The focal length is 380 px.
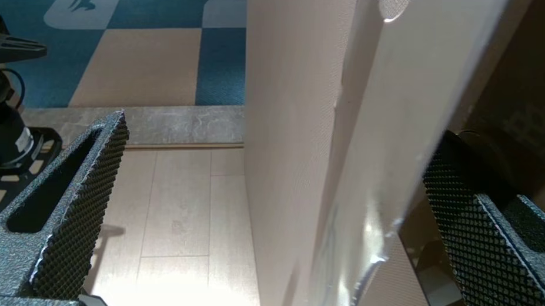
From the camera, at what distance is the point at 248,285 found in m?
1.04

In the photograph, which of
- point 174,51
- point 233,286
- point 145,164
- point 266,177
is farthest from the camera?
point 174,51

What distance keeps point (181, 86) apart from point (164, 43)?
1.491 feet

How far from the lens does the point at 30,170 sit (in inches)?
23.59

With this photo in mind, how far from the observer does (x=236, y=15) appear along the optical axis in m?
2.30

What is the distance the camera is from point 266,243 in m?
0.79

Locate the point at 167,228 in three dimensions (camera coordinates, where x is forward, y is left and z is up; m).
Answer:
(1.166, 0.328, -0.234)

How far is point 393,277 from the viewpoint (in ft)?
0.70

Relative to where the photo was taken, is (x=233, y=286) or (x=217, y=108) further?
(x=217, y=108)

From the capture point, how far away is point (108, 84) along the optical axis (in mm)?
1724

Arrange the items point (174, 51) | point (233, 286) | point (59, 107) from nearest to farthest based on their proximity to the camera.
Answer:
point (233, 286)
point (59, 107)
point (174, 51)

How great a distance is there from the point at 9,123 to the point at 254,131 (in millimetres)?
517

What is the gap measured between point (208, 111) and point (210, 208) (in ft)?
1.66

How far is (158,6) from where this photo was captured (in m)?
2.38

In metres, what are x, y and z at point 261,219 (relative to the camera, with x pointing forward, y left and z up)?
(0.867, 0.028, -0.150)

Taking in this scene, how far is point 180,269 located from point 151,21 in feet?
5.48

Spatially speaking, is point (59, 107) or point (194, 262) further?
point (59, 107)

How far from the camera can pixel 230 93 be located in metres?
1.70

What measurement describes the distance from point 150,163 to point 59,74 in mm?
843

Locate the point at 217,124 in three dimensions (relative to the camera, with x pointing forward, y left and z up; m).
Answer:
(1.522, 0.223, 0.114)

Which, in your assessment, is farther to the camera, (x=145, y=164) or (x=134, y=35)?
(x=134, y=35)

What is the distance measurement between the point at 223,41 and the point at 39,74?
0.95 m

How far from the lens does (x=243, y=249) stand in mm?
1124
